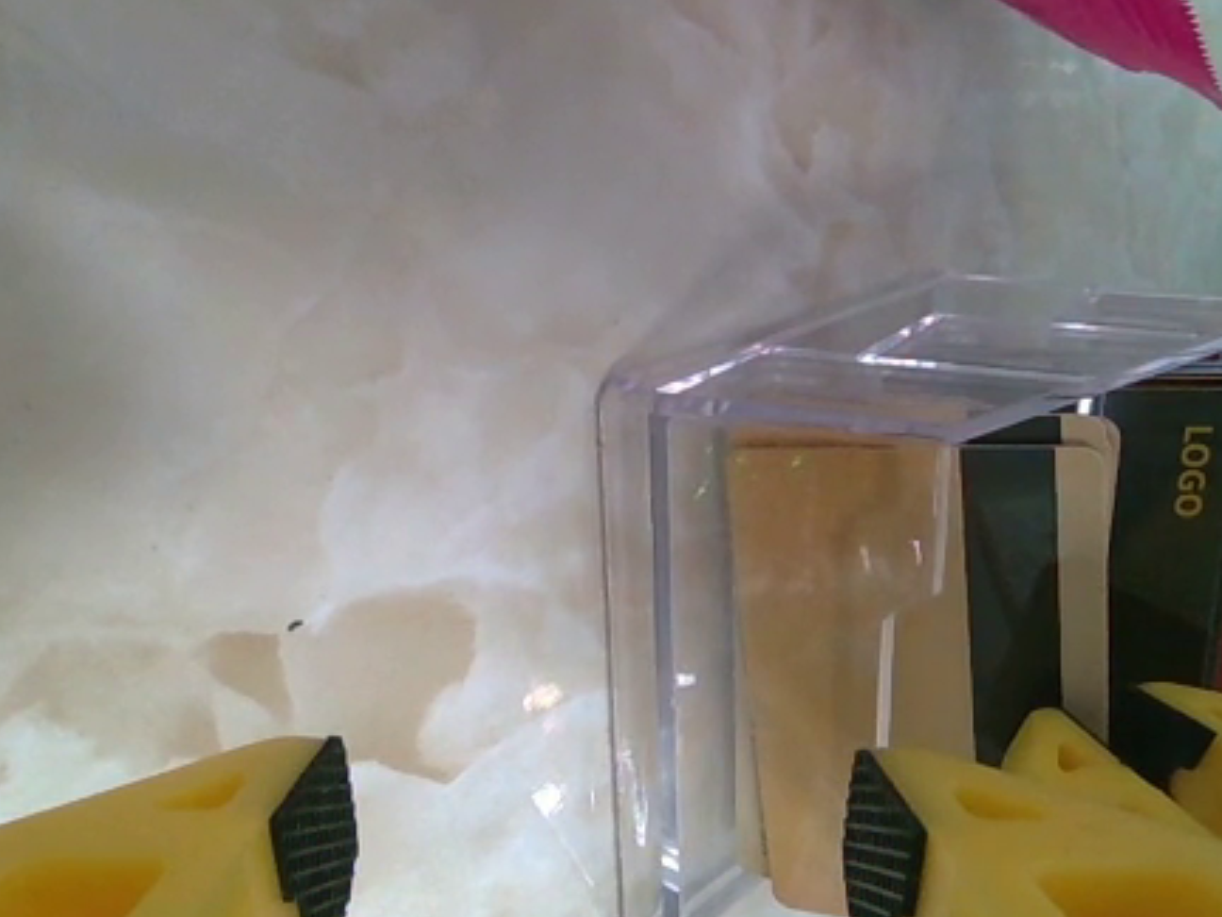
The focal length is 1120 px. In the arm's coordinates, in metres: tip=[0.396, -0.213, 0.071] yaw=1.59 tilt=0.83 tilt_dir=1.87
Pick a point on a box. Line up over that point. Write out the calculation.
Box: at (784, 493)
Where the gripper would land: (266, 602)
Gap right in the image ≈ 0.076 m
Gap up in the image ≈ 0.000 m
Image right, in the arm's axes = (cos(yaw), sin(yaw)) = (cos(1.59), sin(1.59)) = (-0.019, 1.000)
Image up, in the arm's axes = (-sin(yaw), cos(yaw)) = (-1.000, -0.019)
Move = gap right * image right + gap up * image up = 0.076 * (-0.019, 1.000) + 0.000 * (-1.000, -0.019) = (-0.001, 0.076) m
New position = tip + move = (0.396, -0.213) + (-0.001, 0.076) = (0.395, -0.137) m
Length of the move = sqrt((-0.001)^2 + 0.076^2) = 0.076 m
Lined up to begin with (within 0.02 m)? 0.076 >= 0.02, so no
